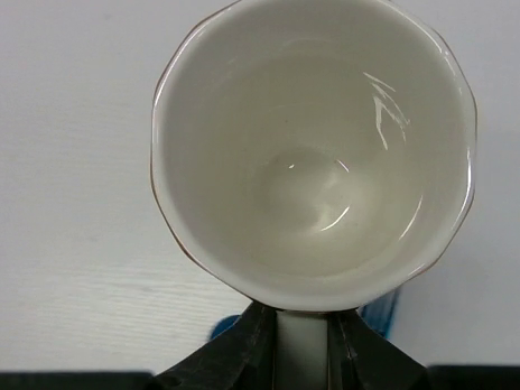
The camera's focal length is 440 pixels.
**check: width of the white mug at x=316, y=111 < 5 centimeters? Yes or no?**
No

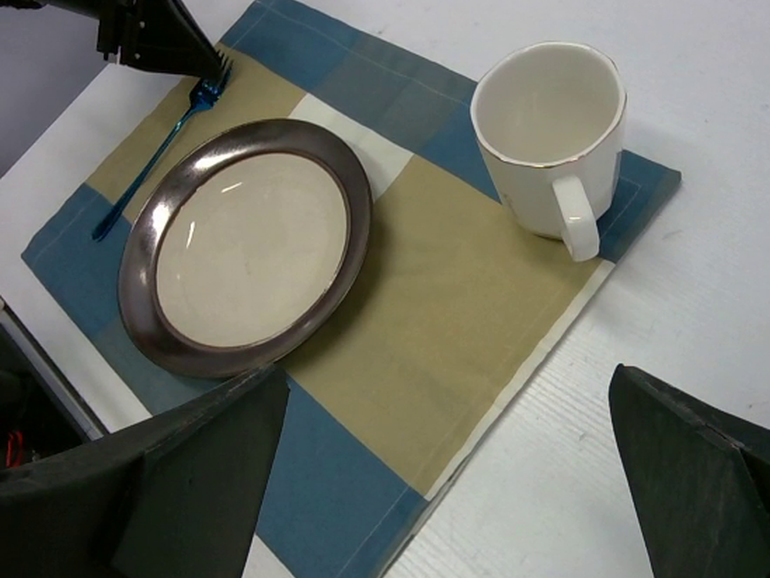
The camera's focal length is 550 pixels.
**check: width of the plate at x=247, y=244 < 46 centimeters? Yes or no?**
Yes

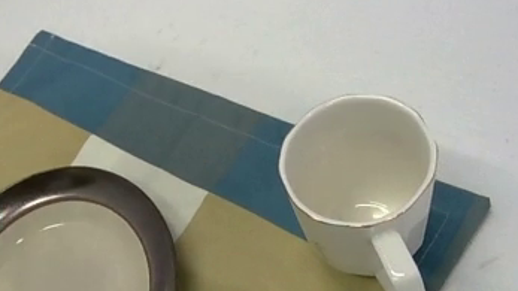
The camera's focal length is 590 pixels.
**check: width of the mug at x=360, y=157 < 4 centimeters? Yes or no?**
No

